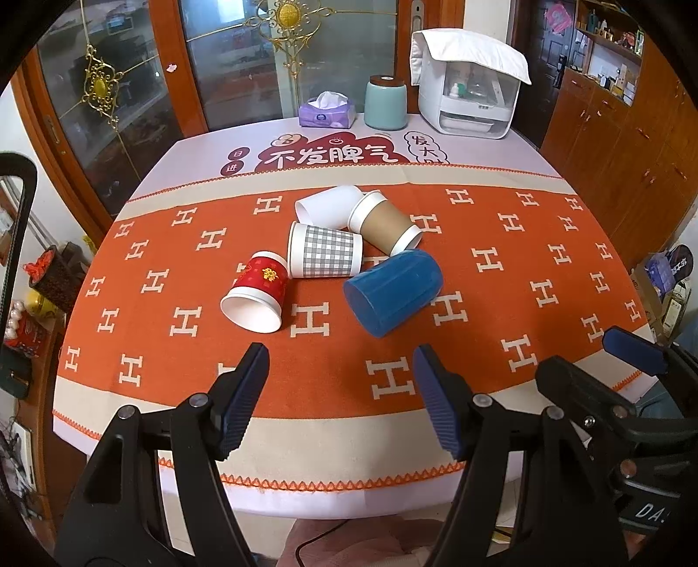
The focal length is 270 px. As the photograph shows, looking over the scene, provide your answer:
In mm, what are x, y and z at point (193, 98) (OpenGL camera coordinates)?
(-471, 560, -613)

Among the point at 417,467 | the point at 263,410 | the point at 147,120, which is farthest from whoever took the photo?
the point at 147,120

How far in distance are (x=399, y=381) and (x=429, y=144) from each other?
57.1cm

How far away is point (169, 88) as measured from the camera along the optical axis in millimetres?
550

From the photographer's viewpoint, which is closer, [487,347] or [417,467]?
[417,467]

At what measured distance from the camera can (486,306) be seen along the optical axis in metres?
0.332

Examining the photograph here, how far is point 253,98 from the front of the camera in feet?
2.258

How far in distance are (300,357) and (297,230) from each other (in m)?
0.153

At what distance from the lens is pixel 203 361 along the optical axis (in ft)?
0.972

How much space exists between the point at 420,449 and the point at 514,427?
22.0cm

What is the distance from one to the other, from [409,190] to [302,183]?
20.6 centimetres

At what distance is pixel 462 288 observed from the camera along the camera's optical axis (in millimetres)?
351

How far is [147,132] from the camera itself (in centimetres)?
132.9

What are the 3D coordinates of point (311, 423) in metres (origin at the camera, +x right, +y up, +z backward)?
(-0.034, -0.160, -0.257)

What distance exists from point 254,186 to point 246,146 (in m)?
0.216

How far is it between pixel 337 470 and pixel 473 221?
0.431m

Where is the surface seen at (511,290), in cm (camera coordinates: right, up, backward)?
(25.2, -2.3, -34.5)

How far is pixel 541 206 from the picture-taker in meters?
0.460

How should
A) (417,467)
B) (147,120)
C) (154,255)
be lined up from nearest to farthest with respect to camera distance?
(417,467), (154,255), (147,120)

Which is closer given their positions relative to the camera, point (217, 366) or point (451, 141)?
point (217, 366)

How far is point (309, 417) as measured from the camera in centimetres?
26.2

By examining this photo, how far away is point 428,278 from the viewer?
30.3 cm
